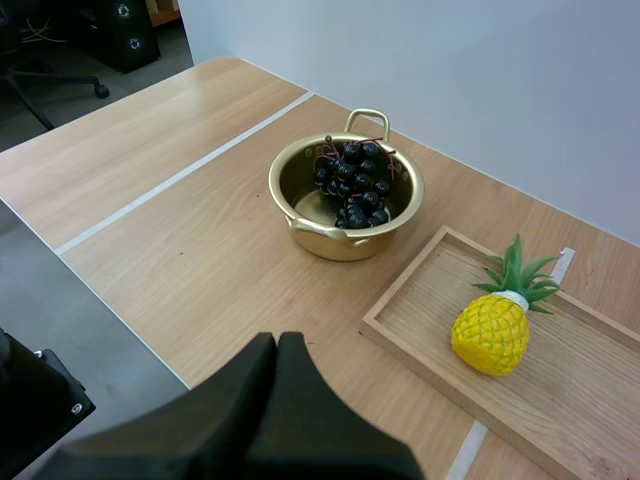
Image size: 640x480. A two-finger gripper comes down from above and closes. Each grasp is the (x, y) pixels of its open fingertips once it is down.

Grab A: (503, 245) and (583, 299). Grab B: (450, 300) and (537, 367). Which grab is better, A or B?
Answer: B

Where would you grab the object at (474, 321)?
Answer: [[456, 302], [532, 351]]

